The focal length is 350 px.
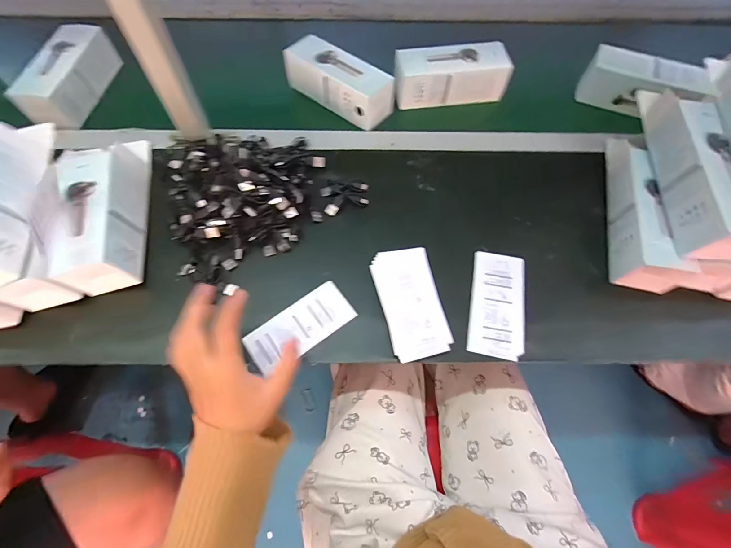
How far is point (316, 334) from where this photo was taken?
0.400 m

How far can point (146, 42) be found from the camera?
1.270 feet

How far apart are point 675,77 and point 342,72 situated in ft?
1.565

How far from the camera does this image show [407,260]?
425mm

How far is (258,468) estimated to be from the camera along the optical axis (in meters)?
0.333

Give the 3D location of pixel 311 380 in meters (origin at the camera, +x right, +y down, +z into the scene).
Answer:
(-0.158, 0.315, 1.045)

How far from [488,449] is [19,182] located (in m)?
0.640

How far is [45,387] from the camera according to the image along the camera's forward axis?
3.226 ft

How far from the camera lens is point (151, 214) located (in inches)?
18.05

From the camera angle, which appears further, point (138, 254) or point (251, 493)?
point (138, 254)

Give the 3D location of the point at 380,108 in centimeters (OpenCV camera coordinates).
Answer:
(2.4, -25.1, 53.6)

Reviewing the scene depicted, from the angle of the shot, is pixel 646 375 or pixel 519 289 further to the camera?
pixel 646 375

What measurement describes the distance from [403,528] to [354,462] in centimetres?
8.9

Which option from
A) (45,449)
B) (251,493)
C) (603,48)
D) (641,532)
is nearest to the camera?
(251,493)

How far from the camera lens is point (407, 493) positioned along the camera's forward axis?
0.430 metres

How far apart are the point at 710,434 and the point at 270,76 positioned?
4.929ft

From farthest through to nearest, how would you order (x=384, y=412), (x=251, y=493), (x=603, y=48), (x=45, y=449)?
(x=45, y=449)
(x=603, y=48)
(x=384, y=412)
(x=251, y=493)

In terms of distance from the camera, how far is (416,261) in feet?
1.393

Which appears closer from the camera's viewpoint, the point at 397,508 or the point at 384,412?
the point at 397,508

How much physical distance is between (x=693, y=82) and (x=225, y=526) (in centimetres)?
78.4

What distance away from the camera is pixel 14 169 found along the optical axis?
38.3 cm

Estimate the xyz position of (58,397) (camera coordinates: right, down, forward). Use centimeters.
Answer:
(-88.7, 35.7, 102.0)

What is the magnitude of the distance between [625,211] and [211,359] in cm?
48.1
